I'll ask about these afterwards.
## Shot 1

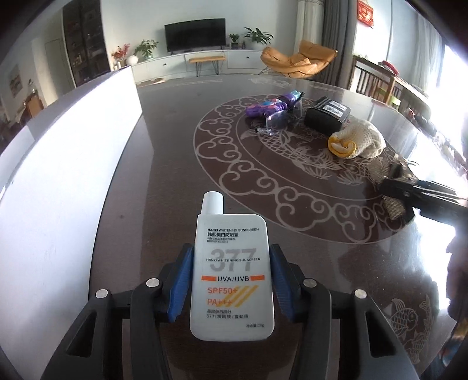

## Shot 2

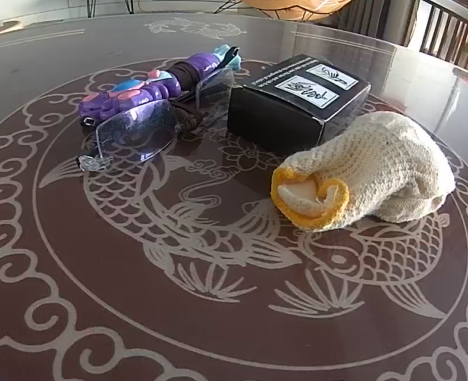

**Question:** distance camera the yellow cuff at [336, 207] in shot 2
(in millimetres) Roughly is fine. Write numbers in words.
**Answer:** One hundred fifty-one millimetres

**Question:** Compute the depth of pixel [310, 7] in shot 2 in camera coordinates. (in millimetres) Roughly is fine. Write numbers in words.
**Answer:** One thousand seven hundred twenty millimetres

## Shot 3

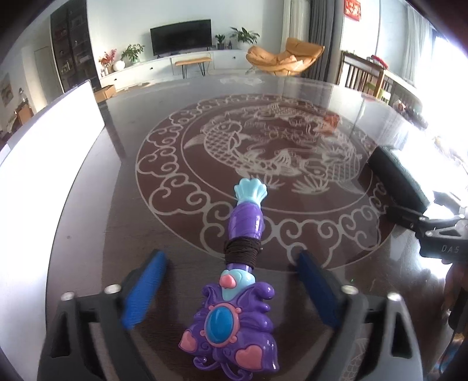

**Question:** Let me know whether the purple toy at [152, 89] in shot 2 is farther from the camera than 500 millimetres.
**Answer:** No

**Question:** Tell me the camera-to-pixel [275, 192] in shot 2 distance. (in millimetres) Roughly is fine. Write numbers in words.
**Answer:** One hundred seventy-six millimetres

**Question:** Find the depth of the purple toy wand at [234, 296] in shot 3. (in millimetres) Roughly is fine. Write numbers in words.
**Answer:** Eighty millimetres

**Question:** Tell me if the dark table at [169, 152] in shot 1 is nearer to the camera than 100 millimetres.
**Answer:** No

